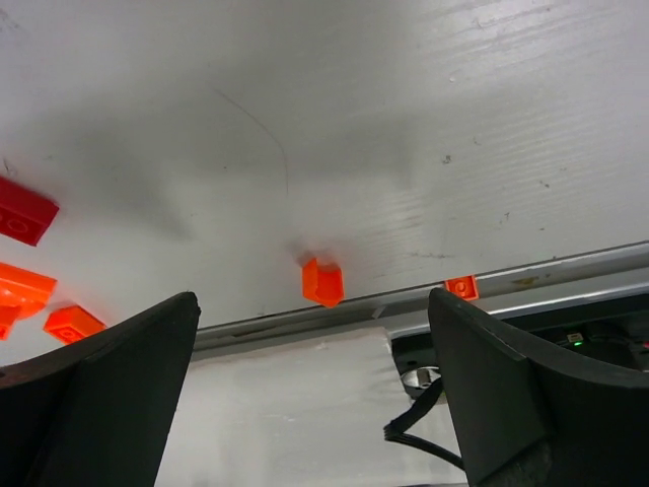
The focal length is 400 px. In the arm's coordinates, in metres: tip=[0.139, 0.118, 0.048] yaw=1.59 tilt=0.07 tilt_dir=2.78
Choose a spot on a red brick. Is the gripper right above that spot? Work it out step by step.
Red brick: pixel (22, 211)
Where the gripper would land: (312, 243)
Gap right in the image ≈ -0.097 m
Gap up in the image ≈ 0.034 m
Image right, in the arm's axes = (cos(yaw), sin(yaw)) = (cos(1.59), sin(1.59)) = (-0.019, 1.000)
Image up, in the arm's axes = (-sin(yaw), cos(yaw)) = (-1.000, -0.019)
Move = gap right · image right + gap up · image up = -0.097 · (-0.019, 1.000) + 0.034 · (-1.000, -0.019) = (-0.032, -0.098) m
New position = tip + move = (0.139, 0.118) + (-0.032, -0.098) = (0.107, 0.020) m
Length of the move = √((-0.032)² + (-0.098)²) = 0.103 m
Lined up (within 0.02 m)? 0.103 ≥ 0.02, so no
